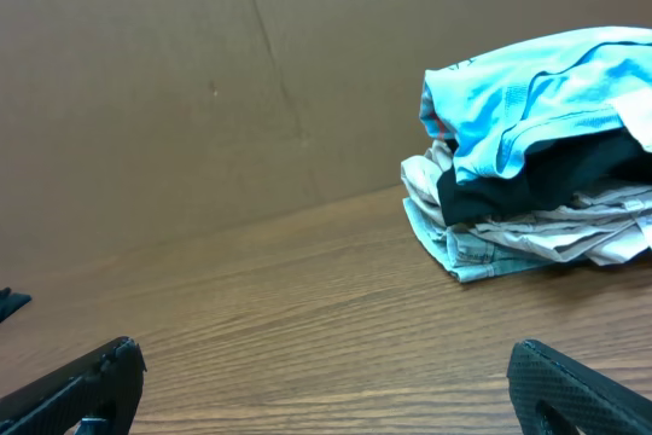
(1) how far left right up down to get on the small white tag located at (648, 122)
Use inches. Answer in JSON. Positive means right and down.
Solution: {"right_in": 9.1, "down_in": -0.7}
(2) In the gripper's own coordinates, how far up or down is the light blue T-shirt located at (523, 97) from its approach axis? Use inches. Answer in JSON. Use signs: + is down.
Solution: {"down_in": -1.1}
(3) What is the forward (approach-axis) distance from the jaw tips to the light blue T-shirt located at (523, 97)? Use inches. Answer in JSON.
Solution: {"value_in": 10.1}
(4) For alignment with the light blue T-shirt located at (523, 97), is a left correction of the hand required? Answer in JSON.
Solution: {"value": false}
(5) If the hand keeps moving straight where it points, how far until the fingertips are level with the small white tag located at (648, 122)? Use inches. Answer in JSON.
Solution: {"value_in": 8.3}
